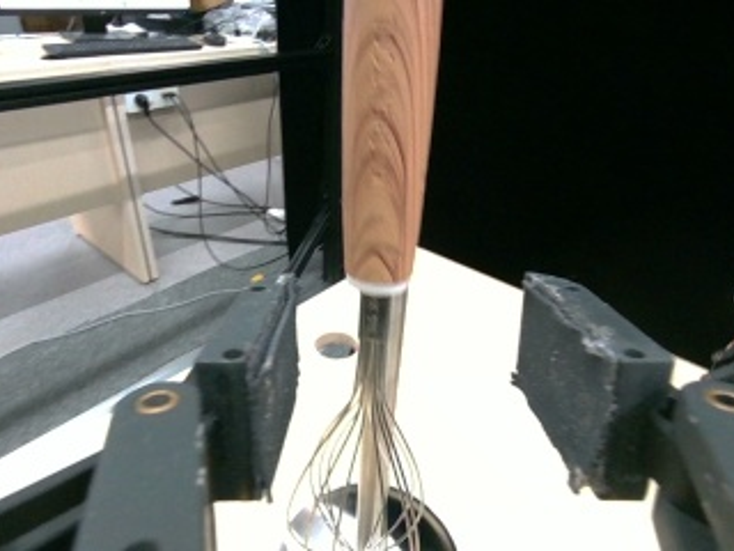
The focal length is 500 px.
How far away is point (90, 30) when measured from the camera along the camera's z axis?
1482 mm

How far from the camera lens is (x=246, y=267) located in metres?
1.71

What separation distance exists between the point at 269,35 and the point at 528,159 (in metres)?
1.00

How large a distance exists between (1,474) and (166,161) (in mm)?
1245

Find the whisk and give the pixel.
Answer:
[384,173]

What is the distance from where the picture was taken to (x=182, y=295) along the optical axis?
155.6 cm

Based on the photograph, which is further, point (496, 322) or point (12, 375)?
point (12, 375)

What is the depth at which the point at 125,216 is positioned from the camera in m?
1.48

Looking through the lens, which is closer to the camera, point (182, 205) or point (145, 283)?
point (145, 283)

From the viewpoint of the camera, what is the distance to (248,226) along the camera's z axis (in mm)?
1959

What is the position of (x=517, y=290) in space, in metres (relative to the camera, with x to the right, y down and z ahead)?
(0.207, 0.021, 0.686)

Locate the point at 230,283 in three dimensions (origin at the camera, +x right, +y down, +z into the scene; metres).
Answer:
(-0.443, 0.026, 1.623)

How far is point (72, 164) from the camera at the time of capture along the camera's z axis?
4.203 feet

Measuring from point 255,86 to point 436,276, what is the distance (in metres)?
1.21

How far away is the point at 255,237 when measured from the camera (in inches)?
74.15

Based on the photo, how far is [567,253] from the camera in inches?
41.53

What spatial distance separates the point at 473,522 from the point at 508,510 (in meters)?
0.03

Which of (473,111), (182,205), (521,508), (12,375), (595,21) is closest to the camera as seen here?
(521,508)
